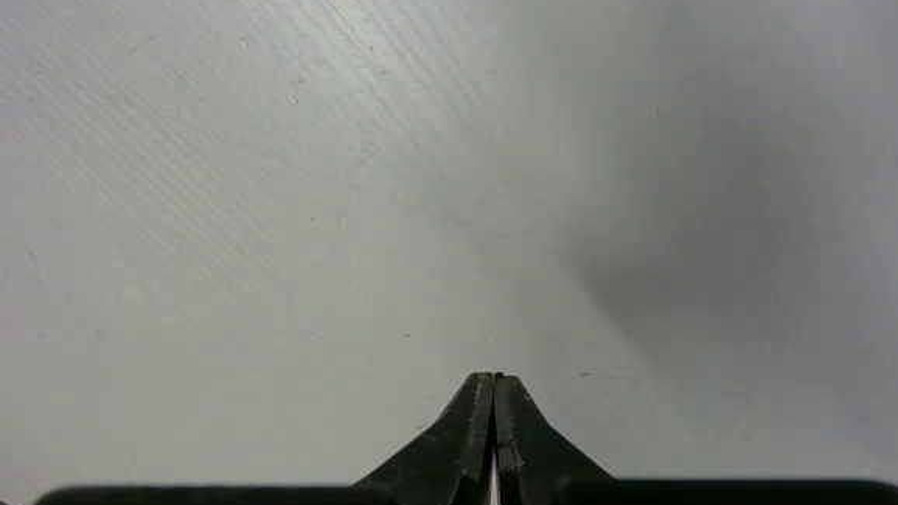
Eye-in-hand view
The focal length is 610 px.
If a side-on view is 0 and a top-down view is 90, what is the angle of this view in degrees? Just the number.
60
